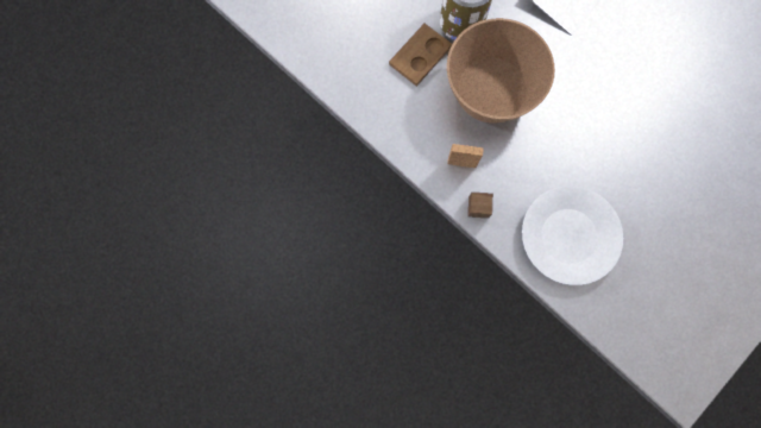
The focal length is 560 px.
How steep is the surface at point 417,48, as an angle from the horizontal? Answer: 0 degrees
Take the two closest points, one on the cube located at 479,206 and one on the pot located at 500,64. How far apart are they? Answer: 11cm
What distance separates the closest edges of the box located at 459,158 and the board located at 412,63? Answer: 13cm
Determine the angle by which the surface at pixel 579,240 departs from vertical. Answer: 90 degrees
